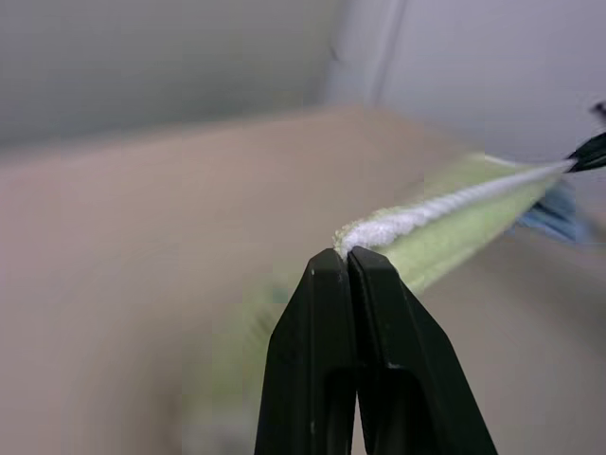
The range from the camera to the point at (398, 239) is 12 centimetres.
The camera sees the point at (425, 349) at a depth of 6 centimetres.
The point at (448, 18) sits 80 centimetres from the camera.
From the viewpoint of this photo, the point at (342, 28) is 92 centimetres away.
Taking depth into account, the point at (349, 311) and the point at (450, 372) are 2 centimetres apart.
In the real scene, the point at (425, 349) and the point at (342, 28) are separated by 100 centimetres, point to point.
Between the point at (448, 18) and the point at (398, 239), the distance is 87 centimetres.
